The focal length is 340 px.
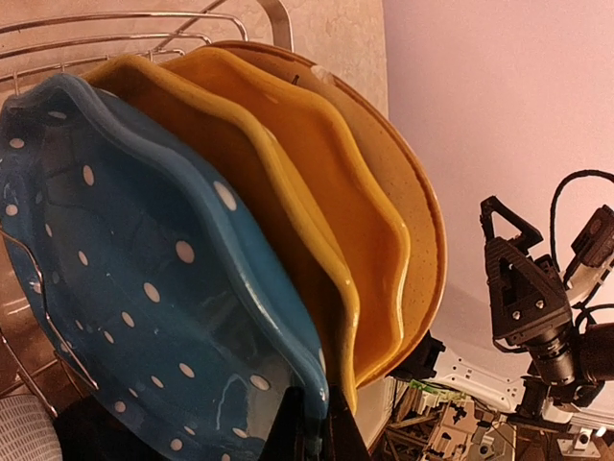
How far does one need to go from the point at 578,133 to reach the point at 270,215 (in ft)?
1.952

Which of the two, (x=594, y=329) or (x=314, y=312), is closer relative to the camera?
(x=314, y=312)

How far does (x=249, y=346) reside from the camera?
99mm

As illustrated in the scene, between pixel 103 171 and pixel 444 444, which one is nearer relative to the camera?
pixel 103 171

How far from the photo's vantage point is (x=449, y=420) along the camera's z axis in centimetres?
324.0

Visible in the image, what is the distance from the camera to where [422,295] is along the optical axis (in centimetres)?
12.9

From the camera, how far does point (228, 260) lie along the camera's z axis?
7.2 centimetres

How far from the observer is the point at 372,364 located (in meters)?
0.140

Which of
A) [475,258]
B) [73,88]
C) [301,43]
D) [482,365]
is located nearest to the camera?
[73,88]

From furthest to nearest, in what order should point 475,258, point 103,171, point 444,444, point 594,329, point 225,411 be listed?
point 444,444
point 475,258
point 594,329
point 225,411
point 103,171

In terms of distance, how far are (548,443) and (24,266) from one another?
3.185 ft

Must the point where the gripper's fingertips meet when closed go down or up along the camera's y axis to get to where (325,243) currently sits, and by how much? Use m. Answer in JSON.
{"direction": "up", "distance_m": 0.048}

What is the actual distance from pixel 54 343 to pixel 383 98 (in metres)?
0.544

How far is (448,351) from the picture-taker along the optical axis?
488 mm

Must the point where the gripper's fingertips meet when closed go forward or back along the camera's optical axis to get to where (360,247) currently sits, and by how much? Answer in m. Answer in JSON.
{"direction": "forward", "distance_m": 0.028}

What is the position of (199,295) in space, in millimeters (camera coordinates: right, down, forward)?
(-34, 20, 101)

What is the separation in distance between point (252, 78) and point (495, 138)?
0.550 m

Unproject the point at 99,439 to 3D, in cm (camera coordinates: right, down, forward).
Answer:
(-13.3, 13.2, 15.8)

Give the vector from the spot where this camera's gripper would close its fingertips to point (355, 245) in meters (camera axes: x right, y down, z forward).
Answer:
(0.016, -0.046, 0.027)

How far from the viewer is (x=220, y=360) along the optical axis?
0.111 metres

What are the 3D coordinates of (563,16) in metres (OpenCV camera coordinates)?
(0.418, -0.350, 0.362)

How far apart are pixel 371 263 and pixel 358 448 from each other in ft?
0.233

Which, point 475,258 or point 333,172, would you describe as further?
point 475,258

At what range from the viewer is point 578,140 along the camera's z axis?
43.0 centimetres

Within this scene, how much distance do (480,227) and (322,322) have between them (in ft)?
1.978

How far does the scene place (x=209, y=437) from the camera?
0.465 feet

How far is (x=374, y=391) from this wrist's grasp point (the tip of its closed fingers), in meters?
0.782
